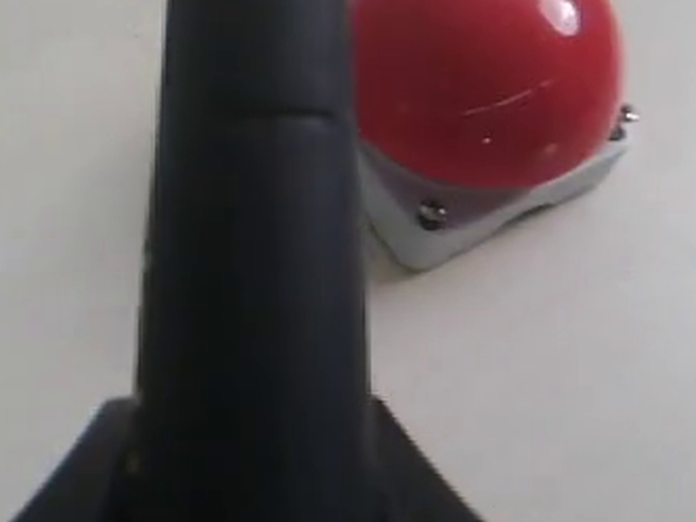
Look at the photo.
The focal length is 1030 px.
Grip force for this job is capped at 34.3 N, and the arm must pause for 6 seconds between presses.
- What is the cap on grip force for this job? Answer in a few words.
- 34.3 N
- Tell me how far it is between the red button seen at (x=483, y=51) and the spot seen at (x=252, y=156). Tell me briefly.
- Just about 8.5 inches.
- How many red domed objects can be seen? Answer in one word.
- One
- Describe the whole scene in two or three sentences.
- A black gripper part reaches up from the bottom of the view over a plain, pale surface. To its upper right is a glossy red dome on a grey base with metal screws at its corners, which looks like a large push button.
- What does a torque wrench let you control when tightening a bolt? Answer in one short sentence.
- It lets you control how much turning force is applied to the bolt.
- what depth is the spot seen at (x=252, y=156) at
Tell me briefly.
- Roughly 3.7 inches from the viewpoint.
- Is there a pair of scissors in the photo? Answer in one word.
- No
